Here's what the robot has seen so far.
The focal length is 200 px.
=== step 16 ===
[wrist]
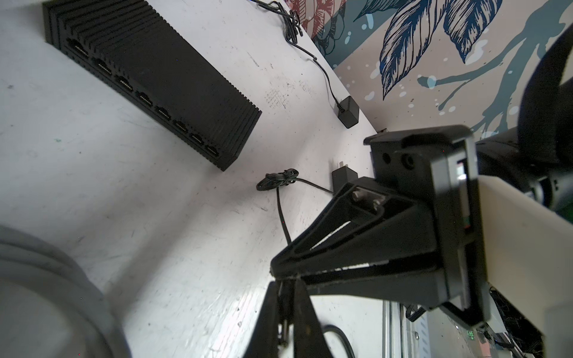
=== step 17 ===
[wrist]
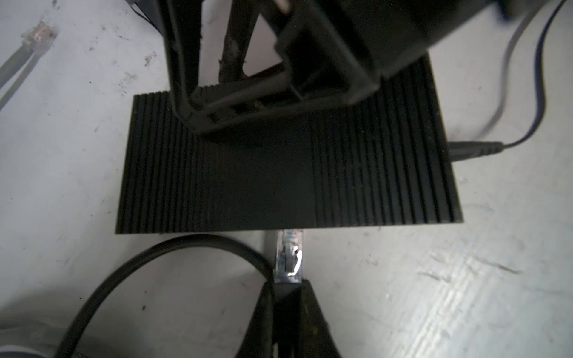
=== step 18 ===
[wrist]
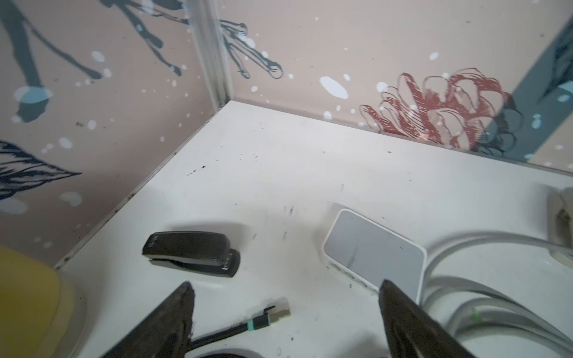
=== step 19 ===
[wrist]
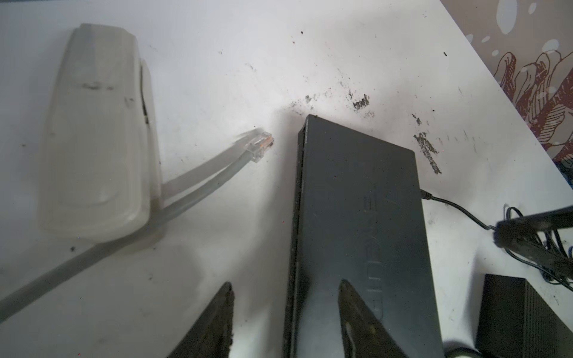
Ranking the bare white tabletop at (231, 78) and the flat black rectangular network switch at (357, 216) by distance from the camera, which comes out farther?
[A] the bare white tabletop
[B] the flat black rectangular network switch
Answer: A
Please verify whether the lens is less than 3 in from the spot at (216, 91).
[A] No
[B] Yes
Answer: A
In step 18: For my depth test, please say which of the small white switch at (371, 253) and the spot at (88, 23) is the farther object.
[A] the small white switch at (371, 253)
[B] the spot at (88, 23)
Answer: B
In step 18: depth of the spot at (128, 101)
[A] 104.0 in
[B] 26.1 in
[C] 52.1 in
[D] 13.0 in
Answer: D
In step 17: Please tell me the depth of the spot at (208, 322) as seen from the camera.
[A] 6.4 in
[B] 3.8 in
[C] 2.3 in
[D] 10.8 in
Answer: B
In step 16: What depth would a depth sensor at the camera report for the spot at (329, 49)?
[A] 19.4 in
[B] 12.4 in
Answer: A
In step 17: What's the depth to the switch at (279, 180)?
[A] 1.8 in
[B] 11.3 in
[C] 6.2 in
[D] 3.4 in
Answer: D
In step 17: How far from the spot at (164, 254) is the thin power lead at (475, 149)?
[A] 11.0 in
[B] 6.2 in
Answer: B
